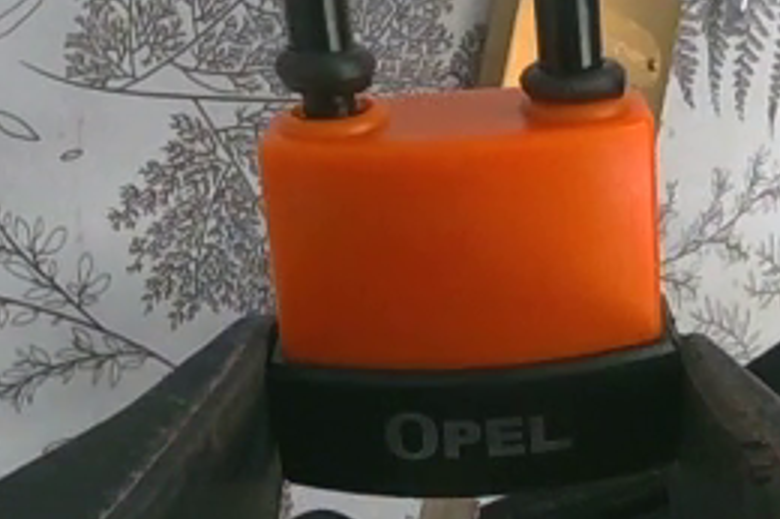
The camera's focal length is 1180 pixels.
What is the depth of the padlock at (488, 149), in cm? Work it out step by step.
Real size ≈ 4.0 cm
Endpoints: (261, 158), (651, 143)
Apparent size = √((651 − 261)² + (158 − 143)²) = 390 px
Distance = focal length × real size ÷ apparent size = 1180 × 4.0 ÷ 390 = 12.1 cm
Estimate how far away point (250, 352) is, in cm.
13.3
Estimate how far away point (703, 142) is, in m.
0.338
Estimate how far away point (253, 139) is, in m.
0.232
